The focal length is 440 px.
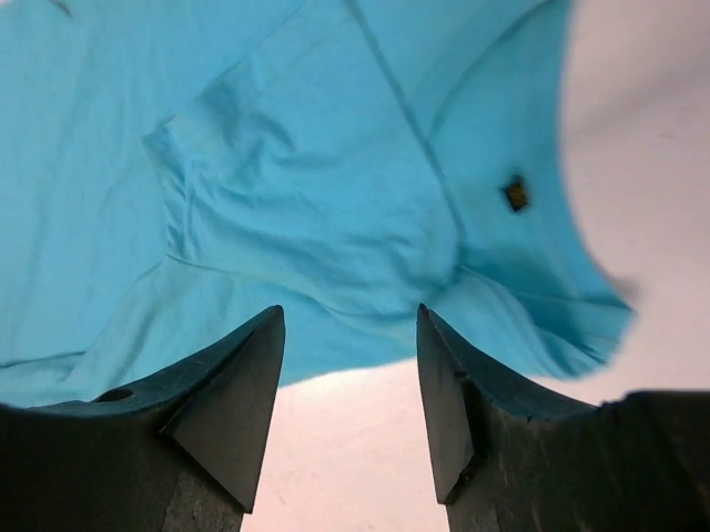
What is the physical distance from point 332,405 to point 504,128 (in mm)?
214

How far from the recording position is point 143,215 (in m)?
0.297

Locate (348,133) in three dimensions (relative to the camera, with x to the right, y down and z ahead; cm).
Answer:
(-0.9, -7.4, 24.8)

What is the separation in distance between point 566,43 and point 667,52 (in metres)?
0.045

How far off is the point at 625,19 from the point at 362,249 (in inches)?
6.91

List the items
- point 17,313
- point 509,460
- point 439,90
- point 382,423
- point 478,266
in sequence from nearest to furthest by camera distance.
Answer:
point 509,460
point 439,90
point 478,266
point 382,423
point 17,313

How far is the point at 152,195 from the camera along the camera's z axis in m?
0.291

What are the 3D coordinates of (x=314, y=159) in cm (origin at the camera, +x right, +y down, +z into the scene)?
(-2.9, -6.2, 25.7)

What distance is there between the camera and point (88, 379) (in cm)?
36.1

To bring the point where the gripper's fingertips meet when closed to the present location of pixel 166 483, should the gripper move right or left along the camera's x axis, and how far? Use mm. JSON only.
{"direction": "left", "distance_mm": 24}

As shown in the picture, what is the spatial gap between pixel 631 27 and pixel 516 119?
0.207 ft

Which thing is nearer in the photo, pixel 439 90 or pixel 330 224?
pixel 439 90

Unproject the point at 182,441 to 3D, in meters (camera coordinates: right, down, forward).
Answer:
(-0.029, 0.028, 0.069)

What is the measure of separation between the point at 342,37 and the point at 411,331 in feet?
0.565

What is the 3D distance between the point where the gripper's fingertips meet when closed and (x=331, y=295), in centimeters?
13.5

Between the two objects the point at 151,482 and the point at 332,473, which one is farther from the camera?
the point at 332,473

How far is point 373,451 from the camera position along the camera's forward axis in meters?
0.316

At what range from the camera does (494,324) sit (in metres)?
0.246

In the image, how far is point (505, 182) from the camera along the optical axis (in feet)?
0.776

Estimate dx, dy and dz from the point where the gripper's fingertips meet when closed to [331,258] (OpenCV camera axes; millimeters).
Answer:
(-15, -22, 125)

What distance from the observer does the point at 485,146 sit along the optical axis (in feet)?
0.765

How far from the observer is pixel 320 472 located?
33.5 cm

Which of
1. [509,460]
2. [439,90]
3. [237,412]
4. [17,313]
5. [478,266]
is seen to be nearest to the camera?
[509,460]

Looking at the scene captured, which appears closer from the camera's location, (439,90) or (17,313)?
(439,90)

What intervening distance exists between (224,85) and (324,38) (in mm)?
66

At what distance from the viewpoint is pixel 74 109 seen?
286mm

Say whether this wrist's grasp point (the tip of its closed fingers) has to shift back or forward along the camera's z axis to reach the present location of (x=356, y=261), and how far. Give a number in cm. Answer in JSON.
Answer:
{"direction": "forward", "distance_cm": 12.1}
